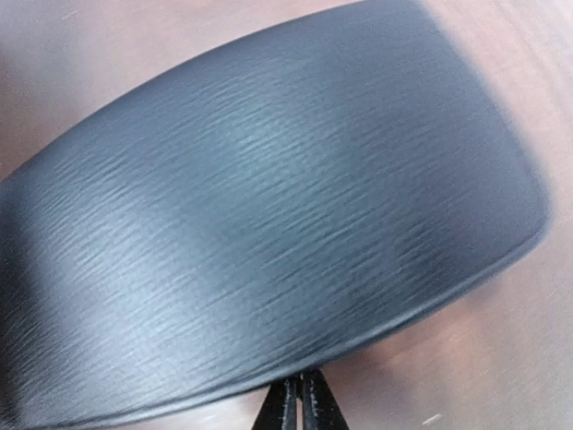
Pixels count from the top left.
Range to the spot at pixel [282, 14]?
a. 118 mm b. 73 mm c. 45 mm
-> a
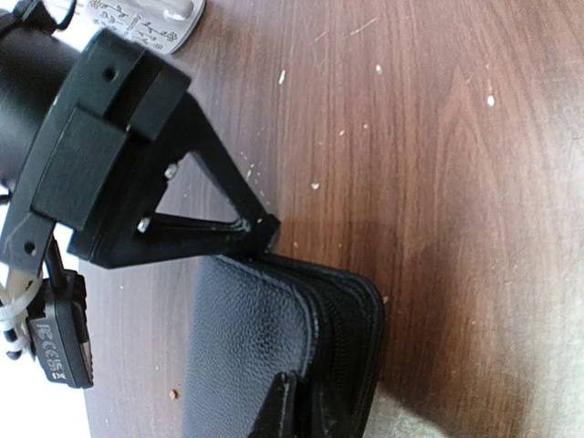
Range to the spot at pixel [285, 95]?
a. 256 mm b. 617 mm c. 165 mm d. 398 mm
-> c
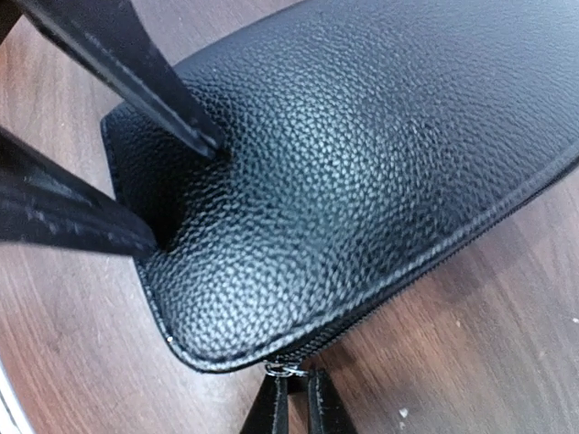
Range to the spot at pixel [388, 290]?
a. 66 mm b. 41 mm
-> a
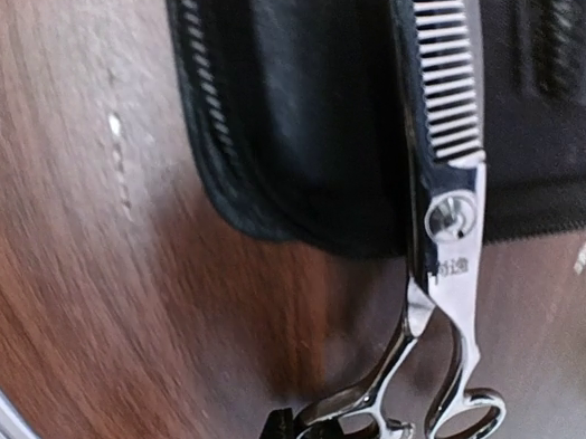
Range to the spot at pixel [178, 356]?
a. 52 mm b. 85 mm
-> b
